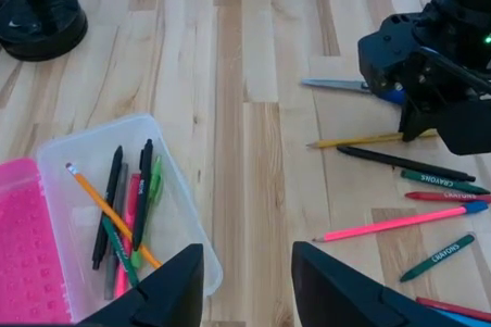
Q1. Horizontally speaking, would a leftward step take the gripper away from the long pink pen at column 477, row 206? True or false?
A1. True.

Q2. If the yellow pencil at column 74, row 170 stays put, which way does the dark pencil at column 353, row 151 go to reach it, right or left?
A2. Left.

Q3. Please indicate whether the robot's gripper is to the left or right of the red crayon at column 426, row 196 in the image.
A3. Left.

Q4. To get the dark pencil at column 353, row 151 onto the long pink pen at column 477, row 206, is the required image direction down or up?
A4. Down.

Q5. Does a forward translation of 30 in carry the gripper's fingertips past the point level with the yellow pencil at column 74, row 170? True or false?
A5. True.

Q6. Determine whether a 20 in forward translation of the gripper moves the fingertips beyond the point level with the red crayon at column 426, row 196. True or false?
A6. True.

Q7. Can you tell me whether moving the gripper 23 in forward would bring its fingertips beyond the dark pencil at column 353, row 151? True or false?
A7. True.

